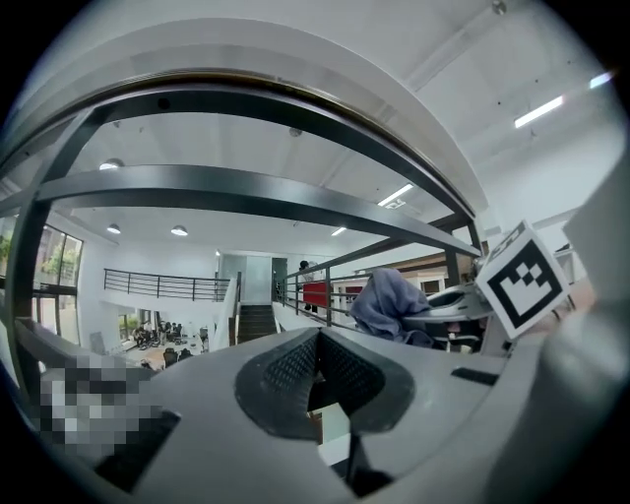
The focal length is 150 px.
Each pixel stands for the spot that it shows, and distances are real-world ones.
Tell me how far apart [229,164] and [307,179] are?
86.49 inches

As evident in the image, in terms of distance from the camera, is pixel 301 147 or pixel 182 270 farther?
pixel 182 270

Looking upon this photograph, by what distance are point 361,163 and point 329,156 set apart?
0.83 m

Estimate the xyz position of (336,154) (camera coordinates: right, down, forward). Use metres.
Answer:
(0.424, -2.389, 3.160)

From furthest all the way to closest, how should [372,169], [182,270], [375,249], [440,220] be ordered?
[182,270]
[372,169]
[375,249]
[440,220]

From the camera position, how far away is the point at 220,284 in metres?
5.33

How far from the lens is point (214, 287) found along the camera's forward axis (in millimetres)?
5253

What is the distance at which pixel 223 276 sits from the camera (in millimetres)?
6759

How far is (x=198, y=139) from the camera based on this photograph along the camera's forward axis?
2.28 meters

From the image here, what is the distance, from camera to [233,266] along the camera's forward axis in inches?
280.79

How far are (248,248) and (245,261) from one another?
183.4 centimetres

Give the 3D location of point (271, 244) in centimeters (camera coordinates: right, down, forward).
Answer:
(-208.3, -41.2, 641.2)

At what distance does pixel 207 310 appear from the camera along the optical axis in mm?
4715

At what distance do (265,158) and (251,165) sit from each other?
479 millimetres

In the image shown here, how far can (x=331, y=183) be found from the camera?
411.3cm

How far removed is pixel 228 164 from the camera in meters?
3.26

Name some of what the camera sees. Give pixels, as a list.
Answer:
- cloth (389, 303)

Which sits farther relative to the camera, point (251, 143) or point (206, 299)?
point (206, 299)
